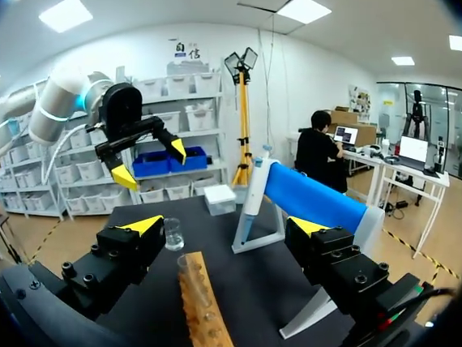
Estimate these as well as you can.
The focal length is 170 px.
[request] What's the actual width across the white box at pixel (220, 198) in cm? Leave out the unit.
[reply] 10.8
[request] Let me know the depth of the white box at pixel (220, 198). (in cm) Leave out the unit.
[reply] 62.6
